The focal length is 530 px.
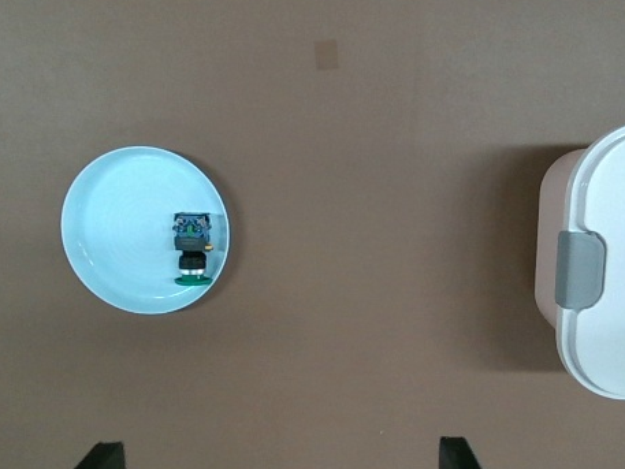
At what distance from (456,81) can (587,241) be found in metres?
0.225

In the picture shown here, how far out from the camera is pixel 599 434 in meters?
0.613

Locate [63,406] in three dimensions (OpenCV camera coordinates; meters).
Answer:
(-0.301, 0.208, 0.635)

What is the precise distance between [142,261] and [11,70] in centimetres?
24.8

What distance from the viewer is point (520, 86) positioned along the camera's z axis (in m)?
0.556

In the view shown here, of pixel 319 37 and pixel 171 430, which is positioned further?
pixel 171 430

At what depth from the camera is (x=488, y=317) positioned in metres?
0.597

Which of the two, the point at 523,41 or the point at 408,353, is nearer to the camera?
the point at 523,41

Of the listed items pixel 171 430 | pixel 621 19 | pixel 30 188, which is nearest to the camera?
pixel 621 19

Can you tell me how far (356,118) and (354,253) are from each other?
0.483 ft

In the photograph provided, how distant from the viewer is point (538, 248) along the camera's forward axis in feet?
1.855

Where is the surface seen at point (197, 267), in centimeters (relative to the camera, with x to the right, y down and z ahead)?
(-12.3, 3.5, 56.9)

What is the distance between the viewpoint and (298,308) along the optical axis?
0.604m

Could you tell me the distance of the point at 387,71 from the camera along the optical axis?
0.560 metres

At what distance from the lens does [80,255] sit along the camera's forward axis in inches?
23.43

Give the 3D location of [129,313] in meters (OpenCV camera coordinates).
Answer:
(-0.212, 0.092, 0.613)

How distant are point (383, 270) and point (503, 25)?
286 millimetres

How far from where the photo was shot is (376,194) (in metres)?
0.580

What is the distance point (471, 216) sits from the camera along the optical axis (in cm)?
58.0

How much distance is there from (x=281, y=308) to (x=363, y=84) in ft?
0.860

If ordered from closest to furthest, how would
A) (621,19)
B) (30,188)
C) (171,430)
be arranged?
(621,19)
(30,188)
(171,430)

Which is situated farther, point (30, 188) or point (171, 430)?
point (171, 430)

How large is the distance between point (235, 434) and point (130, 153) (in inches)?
13.70
